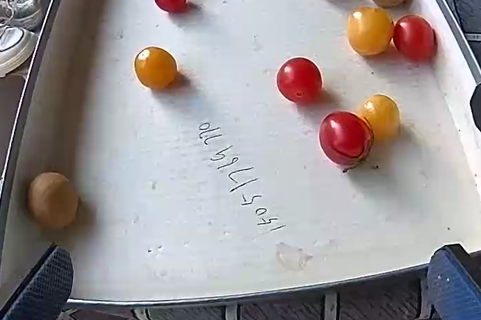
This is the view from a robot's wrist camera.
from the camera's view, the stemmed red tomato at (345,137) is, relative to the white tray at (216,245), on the right.
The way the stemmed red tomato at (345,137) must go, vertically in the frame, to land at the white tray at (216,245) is down.
